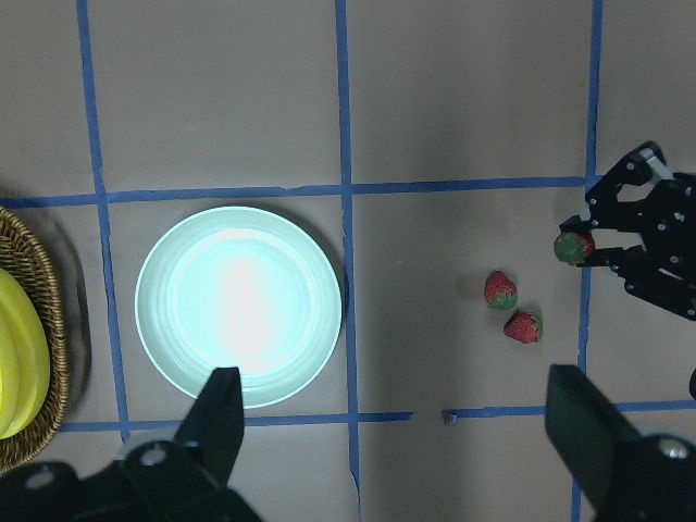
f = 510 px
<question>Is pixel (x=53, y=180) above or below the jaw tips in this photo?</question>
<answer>In the photo, pixel (x=53, y=180) is above the jaw tips.</answer>
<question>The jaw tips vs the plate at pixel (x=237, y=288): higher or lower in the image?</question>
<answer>The jaw tips are lower in the image.</answer>
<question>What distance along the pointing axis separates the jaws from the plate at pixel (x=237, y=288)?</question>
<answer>0.331 m more.</answer>
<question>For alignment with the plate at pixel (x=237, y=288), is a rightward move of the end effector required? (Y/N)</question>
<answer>N</answer>
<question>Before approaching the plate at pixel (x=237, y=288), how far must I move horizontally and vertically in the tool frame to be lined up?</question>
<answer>Move 0.136 m left and 0.060 m down.</answer>
